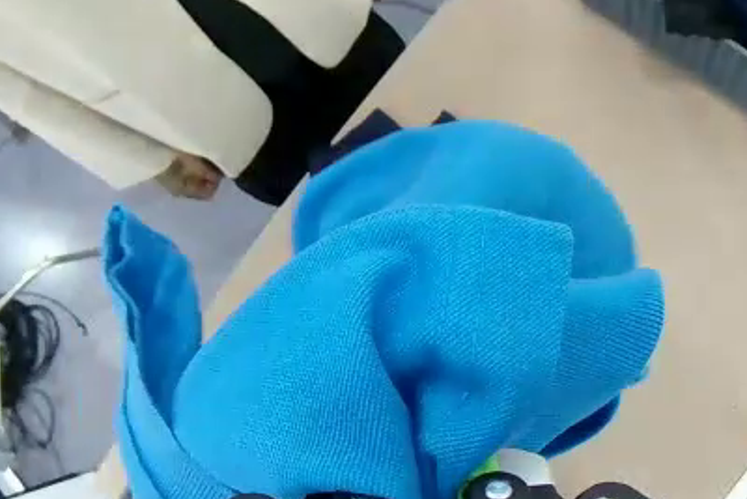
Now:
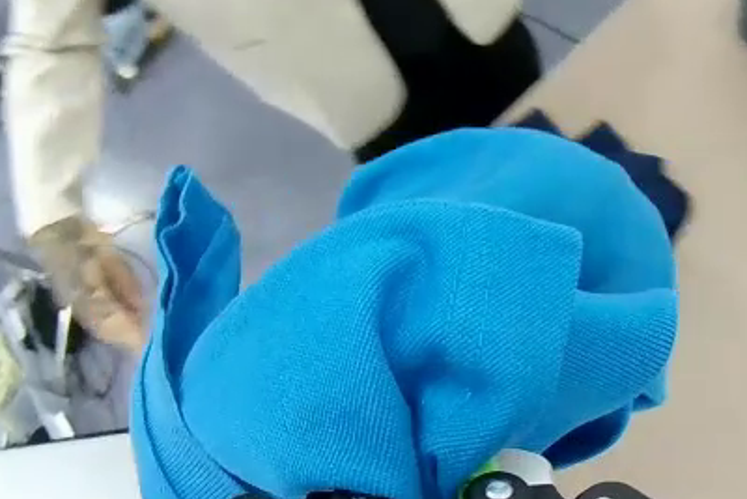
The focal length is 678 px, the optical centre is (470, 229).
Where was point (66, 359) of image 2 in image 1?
[4, 414]
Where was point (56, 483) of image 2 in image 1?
out of view
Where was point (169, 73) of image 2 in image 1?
hidden
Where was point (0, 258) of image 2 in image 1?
out of view
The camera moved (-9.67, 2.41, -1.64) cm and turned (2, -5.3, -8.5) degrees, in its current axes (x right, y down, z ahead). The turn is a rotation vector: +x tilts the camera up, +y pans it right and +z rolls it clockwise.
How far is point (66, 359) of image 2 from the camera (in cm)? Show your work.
In image 1: (4, 414)
Lens distortion: too large to triangulate
Estimated depth ≈ 190.1 cm
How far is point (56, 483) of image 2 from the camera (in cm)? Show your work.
In image 1: out of view, so can't triangulate
Estimated depth ≈ 128.6 cm
